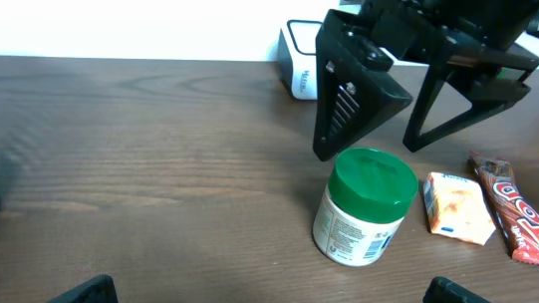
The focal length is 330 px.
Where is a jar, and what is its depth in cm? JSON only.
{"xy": [373, 183], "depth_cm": 23.8}
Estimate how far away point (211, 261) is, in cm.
26.8
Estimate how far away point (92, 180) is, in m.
0.318
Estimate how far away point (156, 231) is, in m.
0.283
